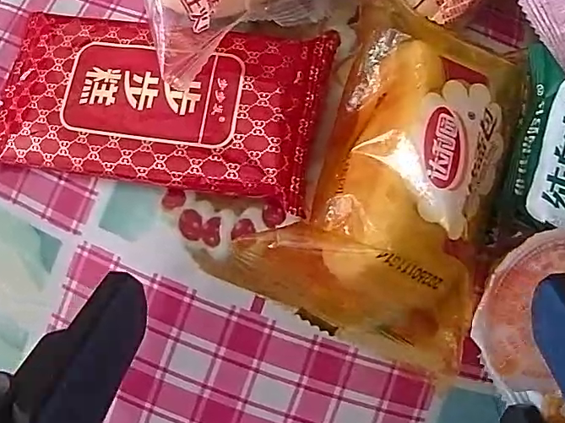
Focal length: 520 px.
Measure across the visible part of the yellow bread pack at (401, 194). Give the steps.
Real size ~ 8.7 cm
Edges: (334, 330), (475, 46)
Size in the image = sqrt((475 - 334)**2 + (330 - 46)**2) = 317 px
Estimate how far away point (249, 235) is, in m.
0.160
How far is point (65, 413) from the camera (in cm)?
7.0
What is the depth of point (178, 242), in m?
0.156
